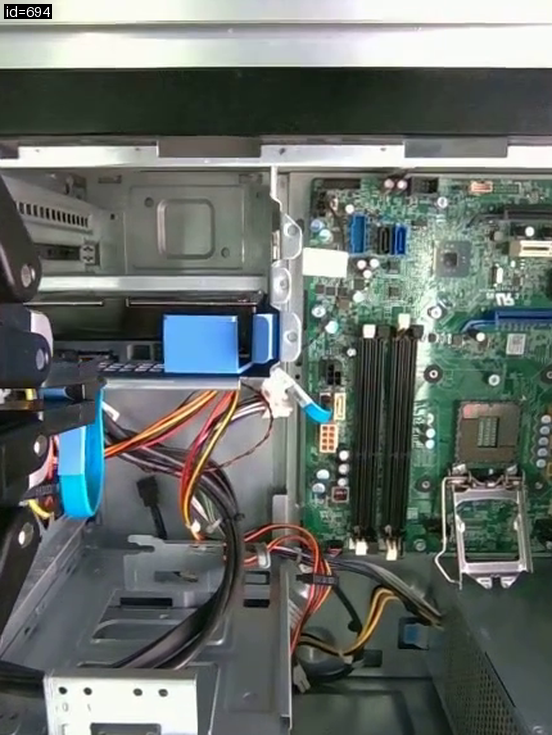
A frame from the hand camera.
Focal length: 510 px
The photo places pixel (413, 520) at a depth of 34.1cm.
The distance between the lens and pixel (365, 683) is 37.0cm.
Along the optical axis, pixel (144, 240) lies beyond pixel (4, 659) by 9.4cm.
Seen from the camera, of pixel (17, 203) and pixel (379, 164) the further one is pixel (17, 203).
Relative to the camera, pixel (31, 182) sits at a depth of 23.6cm.
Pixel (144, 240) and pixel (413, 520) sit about 25.4cm from each other.
